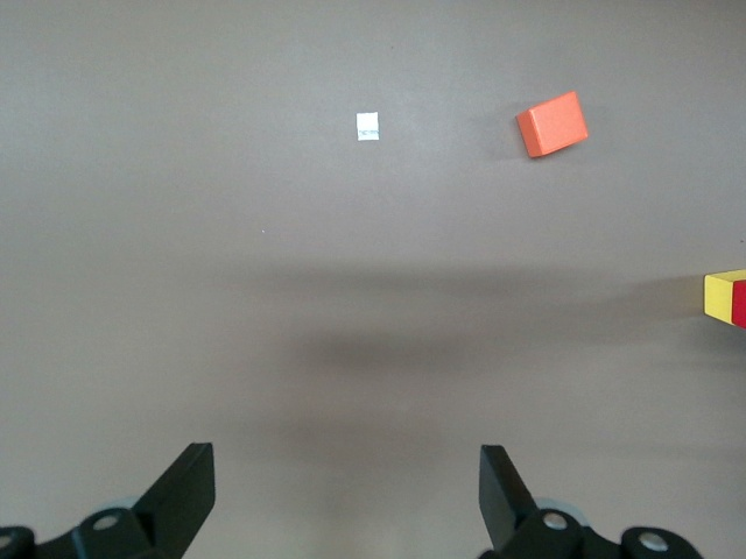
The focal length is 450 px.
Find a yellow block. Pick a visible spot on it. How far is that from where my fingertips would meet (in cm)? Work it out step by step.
Where the fingertips would meet: at (348, 455), depth ≈ 16.4 cm
Yellow block: at (718, 284), depth ≈ 51.8 cm
Forward = object depth - fingertip depth = 51.8 - 16.4 = 35.4 cm
Right of the fingertips ≈ 40.6 cm
Down from the fingertips ≈ -6.2 cm
Straight-line distance = sqrt(forward^2 + right^2 + down^2) = sqrt(35.4^2 + 40.6^2 + (-6.2)^2) = 54.2 cm
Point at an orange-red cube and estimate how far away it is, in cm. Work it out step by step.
Position in the image: (553, 125)
Opposite edges: (544, 102), (561, 147)
Size in pixels = sqrt((561 - 544)^2 + (147 - 102)^2) = 48 px
Physical size ≈ 4.9 cm
Depth = focal length * physical size / size in pixels = 450 * 4.9 / 48 = 45.9 cm
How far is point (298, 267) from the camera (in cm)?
55.0
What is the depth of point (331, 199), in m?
0.531
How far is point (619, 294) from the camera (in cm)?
54.3
